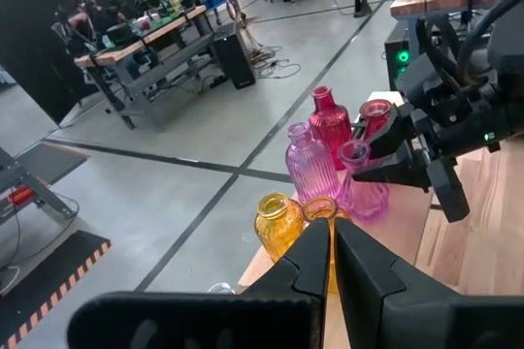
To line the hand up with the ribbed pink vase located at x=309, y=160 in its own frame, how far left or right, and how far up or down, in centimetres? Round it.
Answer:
1 left and 6 down
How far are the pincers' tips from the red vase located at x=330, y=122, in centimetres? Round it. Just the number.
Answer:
36
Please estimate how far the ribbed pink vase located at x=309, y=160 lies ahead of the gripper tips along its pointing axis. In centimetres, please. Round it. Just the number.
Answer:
28
